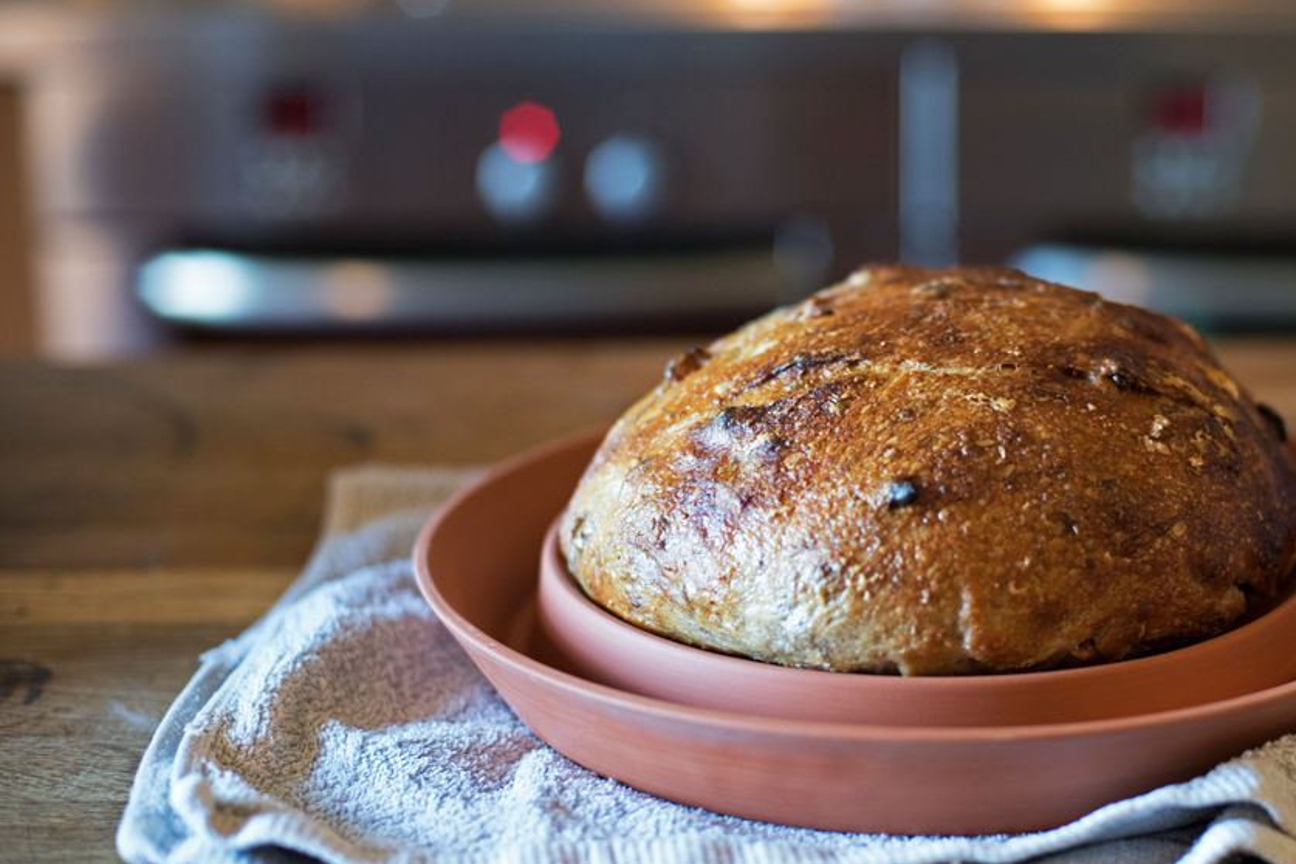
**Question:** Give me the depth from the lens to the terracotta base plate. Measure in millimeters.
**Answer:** about 693 millimeters

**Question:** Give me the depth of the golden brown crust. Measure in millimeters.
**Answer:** about 727 millimeters

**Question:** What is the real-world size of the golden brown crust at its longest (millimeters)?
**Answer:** about 196 millimeters

